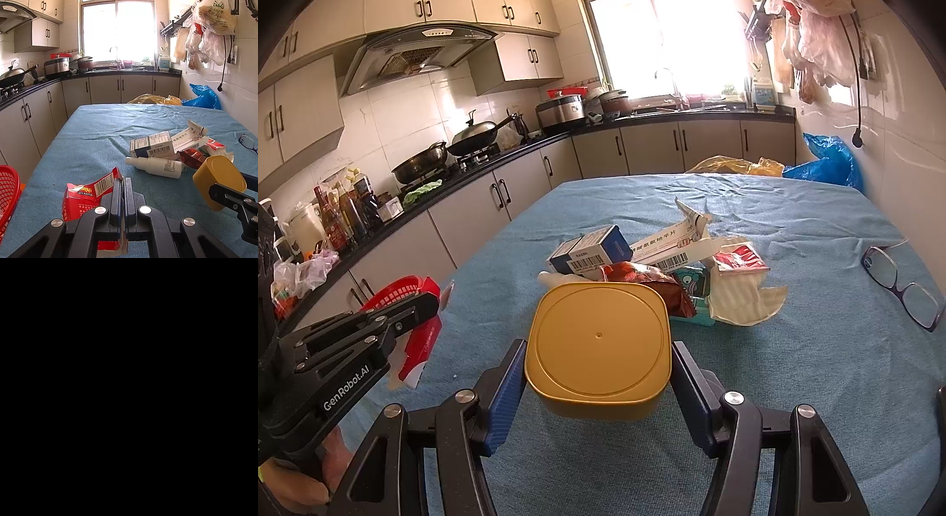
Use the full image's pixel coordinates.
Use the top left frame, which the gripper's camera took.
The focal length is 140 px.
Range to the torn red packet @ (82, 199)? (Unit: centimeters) ~11.8 cm
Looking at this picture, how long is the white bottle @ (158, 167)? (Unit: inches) ~4.0 in
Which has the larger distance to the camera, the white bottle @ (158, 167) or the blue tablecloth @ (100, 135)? The blue tablecloth
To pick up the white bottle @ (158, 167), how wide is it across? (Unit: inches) ~1.1 in
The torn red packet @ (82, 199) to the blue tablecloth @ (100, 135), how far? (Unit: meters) ~0.248 m
